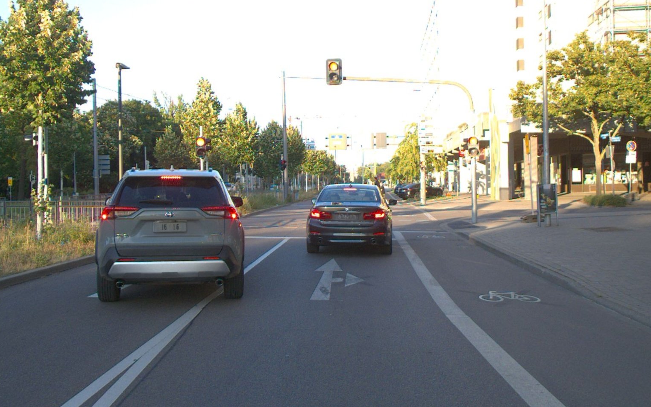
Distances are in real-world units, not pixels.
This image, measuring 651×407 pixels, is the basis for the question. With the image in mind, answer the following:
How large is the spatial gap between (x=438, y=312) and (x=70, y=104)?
434 inches

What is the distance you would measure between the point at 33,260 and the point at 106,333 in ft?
18.7

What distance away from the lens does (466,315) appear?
7.96 meters

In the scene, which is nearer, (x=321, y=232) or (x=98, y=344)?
(x=98, y=344)

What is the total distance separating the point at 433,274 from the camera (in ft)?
37.7

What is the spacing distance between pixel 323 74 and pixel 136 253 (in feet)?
63.3

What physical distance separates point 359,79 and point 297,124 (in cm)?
4683

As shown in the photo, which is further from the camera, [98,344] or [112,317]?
[112,317]

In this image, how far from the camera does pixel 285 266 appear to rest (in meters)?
12.2

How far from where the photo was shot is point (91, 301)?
345 inches

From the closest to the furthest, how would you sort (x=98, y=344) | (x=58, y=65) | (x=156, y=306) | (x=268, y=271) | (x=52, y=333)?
(x=98, y=344), (x=52, y=333), (x=156, y=306), (x=268, y=271), (x=58, y=65)

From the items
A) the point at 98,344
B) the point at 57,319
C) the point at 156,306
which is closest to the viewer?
the point at 98,344

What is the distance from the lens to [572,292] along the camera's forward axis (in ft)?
31.6

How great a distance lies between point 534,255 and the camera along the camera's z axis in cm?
1309

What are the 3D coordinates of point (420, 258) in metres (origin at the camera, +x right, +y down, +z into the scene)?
(1.88, 1.04, 13.77)

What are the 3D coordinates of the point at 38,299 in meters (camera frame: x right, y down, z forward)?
(-3.68, 1.17, 8.81)

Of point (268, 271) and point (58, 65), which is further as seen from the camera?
point (58, 65)

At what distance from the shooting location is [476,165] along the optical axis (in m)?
71.5

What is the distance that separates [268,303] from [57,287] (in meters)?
3.27

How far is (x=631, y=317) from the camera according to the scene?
791 centimetres

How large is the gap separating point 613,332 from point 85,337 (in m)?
5.33

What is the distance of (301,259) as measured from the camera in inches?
532

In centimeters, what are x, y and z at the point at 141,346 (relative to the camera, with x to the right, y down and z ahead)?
(-169, 125, 634)
